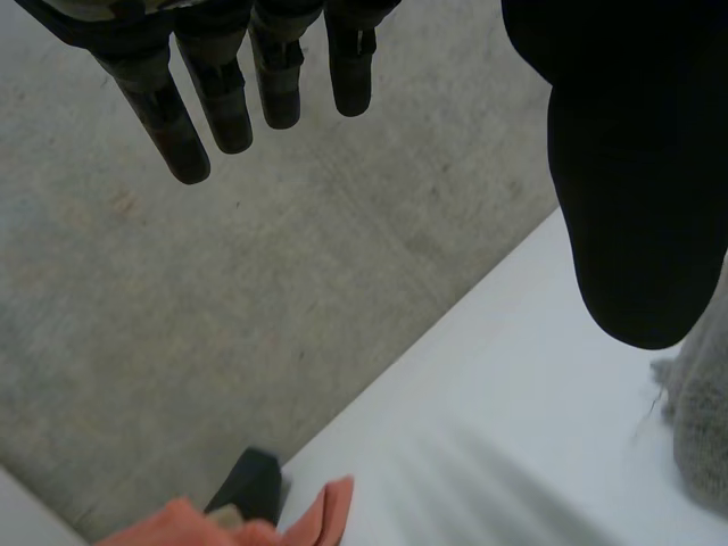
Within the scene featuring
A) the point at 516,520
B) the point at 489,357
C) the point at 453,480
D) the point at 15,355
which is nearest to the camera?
the point at 516,520

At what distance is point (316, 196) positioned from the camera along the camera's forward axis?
0.64 m

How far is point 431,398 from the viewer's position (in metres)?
0.49

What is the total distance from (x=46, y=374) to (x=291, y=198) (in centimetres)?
38.9

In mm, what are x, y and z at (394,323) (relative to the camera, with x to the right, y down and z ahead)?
(43, 70, 666)

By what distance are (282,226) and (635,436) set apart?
0.48 m

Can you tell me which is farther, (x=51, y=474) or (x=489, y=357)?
(x=51, y=474)

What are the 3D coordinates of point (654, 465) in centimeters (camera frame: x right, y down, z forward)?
(16.1, 10.5, 24.7)

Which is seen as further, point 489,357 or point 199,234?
point 199,234

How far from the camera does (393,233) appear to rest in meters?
0.66

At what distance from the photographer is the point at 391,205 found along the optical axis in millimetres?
663

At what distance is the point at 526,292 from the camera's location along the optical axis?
540 millimetres

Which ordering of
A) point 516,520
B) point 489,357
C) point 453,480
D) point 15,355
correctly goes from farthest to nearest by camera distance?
point 15,355, point 489,357, point 453,480, point 516,520

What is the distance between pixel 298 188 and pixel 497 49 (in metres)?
0.39

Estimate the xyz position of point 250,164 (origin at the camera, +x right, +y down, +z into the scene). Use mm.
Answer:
(-158, -155, 616)

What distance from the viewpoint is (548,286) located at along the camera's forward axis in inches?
20.07

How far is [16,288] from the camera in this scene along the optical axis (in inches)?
21.82

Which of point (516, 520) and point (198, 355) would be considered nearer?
point (516, 520)

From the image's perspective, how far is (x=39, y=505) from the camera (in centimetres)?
55.0

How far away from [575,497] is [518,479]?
4.7 cm

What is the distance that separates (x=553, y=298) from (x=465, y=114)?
0.35m

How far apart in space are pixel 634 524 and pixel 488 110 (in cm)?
60.9

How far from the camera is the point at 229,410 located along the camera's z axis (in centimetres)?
61.5
